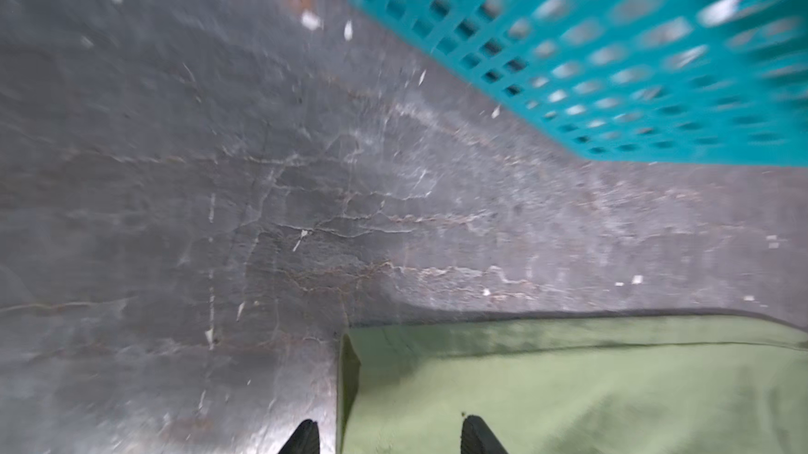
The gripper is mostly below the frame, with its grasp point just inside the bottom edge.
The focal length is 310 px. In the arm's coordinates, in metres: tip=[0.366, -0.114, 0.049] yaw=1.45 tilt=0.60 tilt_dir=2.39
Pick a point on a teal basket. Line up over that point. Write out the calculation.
Teal basket: pixel (645, 96)
Going straight down, the gripper lands at: (354, 400)
Gap right in the image ≈ 0.088 m
Gap up in the image ≈ 0.106 m
Image right, in the arm's axes = (cos(yaw), sin(yaw)) = (cos(1.45), sin(1.45)) = (0.121, 0.993)
Image up, in the arm's axes = (-sin(yaw), cos(yaw)) = (-0.993, 0.121)
Move = gap right * image right + gap up * image up = 0.088 * (0.121, 0.993) + 0.106 * (-0.993, 0.121) = (-0.095, 0.100) m
New position = tip + move = (0.366, -0.114) + (-0.095, 0.100) = (0.271, -0.014) m
Length of the move = sqrt((-0.095)^2 + 0.100^2) = 0.138 m
Lined up to begin with (within 0.02 m)? 0.138 >= 0.02, so no
